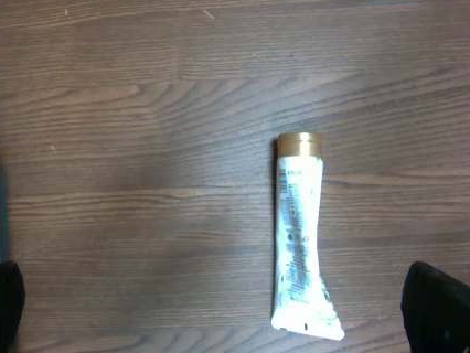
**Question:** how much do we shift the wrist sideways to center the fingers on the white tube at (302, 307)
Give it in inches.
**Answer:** Around 3.8 inches to the right.

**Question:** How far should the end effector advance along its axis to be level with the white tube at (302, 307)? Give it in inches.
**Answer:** It's 7.4 inches.

